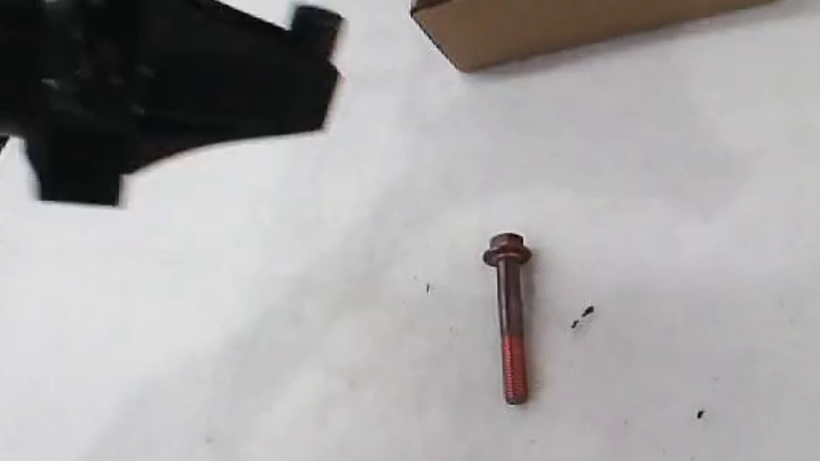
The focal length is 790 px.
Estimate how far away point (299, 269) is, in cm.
43.4
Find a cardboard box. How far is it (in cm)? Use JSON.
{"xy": [479, 28], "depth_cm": 37.2}
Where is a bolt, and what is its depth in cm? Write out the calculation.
Position in the image: (507, 252)
Endpoints: (503, 374), (508, 233)
Size in the image = √((508 − 503)² + (374 − 233)²) = 141 px
Physical size ≈ 6.2 cm
Distance from the camera = focal length × physical size / size in the image = 790 × 6.2 / 141 = 34.7 cm
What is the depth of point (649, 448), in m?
0.28
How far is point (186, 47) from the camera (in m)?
0.18
